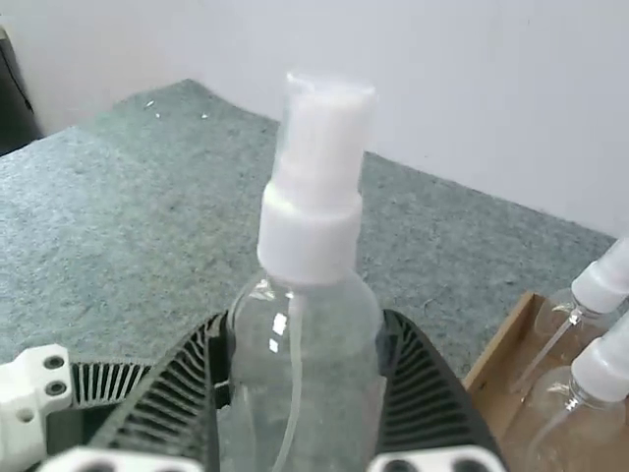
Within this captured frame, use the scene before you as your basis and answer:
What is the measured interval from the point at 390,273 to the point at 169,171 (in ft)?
0.904

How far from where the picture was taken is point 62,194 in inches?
18.44

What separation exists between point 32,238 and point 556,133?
0.496 m

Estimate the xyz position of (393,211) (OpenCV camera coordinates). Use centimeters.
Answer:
(7.0, -2.5, 43.8)

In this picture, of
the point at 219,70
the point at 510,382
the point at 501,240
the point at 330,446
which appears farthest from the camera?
the point at 219,70

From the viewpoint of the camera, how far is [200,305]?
1.172 ft

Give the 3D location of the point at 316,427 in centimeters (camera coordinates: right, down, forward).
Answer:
(-0.2, 5.3, 12.4)

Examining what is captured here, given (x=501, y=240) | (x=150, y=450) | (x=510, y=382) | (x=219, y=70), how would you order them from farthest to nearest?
(x=219, y=70), (x=501, y=240), (x=510, y=382), (x=150, y=450)

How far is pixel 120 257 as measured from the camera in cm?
40.0

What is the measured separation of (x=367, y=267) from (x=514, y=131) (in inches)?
7.57

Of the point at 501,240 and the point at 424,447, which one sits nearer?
the point at 424,447

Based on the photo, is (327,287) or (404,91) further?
(404,91)

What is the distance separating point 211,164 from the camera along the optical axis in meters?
0.501

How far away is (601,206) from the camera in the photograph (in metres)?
0.409

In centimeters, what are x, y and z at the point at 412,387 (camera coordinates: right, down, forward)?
(2.0, 3.4, 9.9)

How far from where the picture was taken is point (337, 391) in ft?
0.385

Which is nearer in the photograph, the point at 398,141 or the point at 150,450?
the point at 150,450

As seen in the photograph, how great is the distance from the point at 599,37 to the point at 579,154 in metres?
0.099

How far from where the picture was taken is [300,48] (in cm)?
50.7

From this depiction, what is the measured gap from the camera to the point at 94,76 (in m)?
0.783

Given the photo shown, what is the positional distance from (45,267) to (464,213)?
1.283 feet

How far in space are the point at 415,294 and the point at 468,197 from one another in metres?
0.150

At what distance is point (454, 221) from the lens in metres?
0.430
